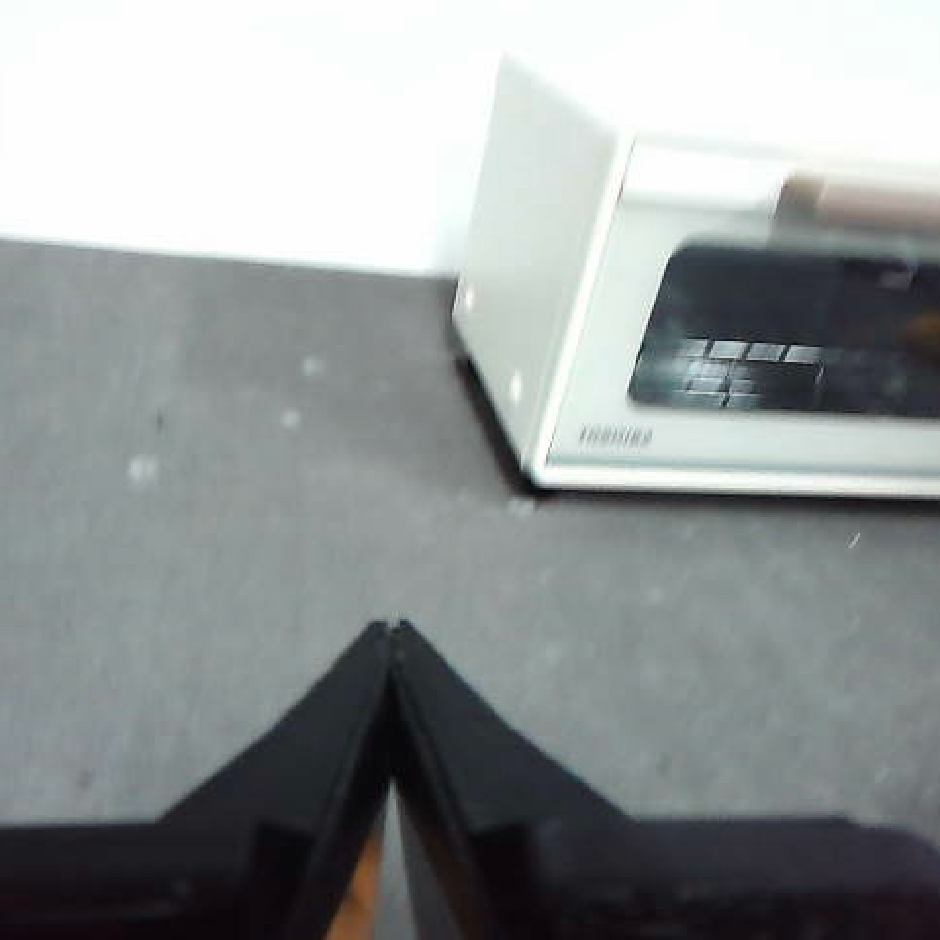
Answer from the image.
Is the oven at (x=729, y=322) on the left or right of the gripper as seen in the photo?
right
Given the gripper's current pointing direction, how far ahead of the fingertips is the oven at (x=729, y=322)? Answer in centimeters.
32.6
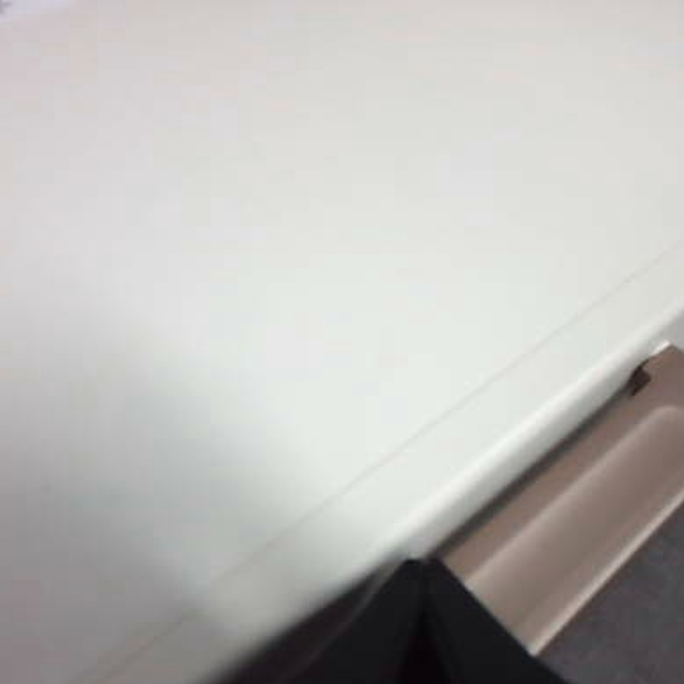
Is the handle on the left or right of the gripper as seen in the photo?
right
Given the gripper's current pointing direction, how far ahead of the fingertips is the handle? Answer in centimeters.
3.9
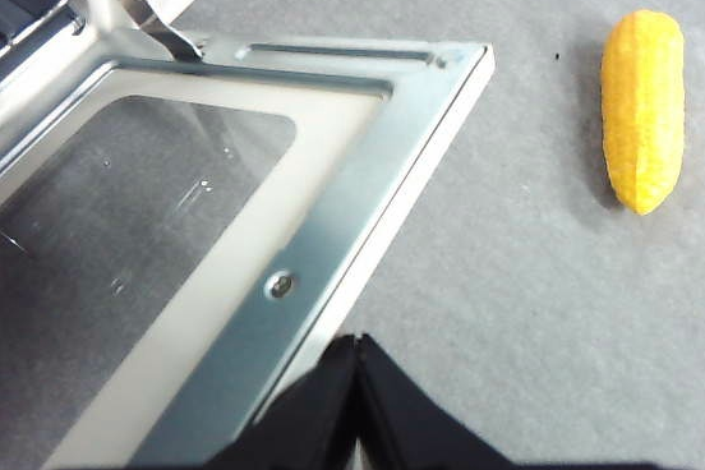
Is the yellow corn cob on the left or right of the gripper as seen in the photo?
right
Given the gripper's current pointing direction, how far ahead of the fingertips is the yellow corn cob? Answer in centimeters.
22.7
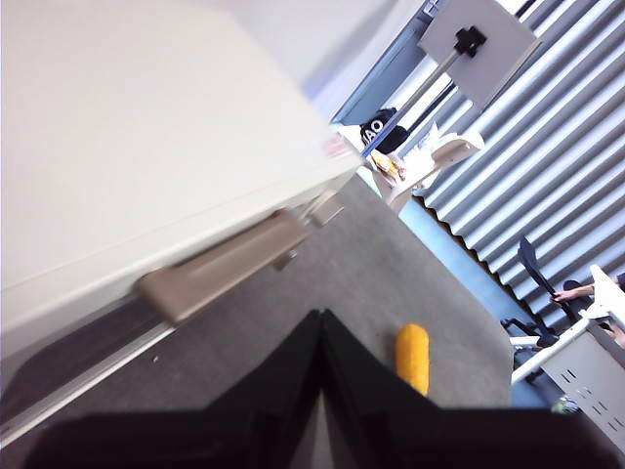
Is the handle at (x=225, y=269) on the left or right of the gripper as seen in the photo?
left
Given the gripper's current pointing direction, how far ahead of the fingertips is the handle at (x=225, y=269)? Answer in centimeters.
10.6
